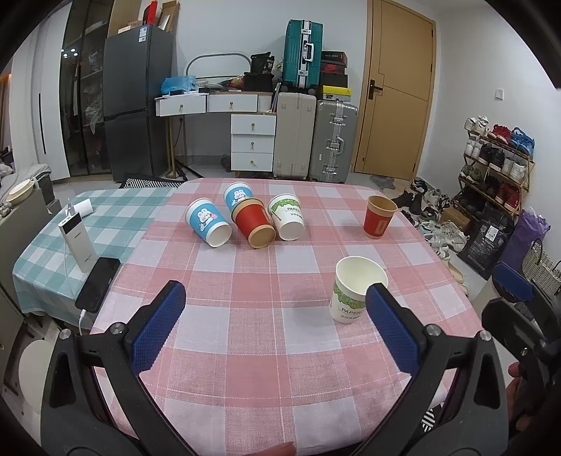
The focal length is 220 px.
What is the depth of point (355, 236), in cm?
47.8
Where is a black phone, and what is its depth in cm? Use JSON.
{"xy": [98, 284], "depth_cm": 36.1}
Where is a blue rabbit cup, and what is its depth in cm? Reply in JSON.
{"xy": [209, 223], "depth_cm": 38.8}
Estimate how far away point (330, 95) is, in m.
1.54
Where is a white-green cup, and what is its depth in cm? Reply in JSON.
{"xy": [288, 218], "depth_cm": 42.5}
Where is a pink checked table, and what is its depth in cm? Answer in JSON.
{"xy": [245, 351], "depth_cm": 24.3}
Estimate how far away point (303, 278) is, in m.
0.36
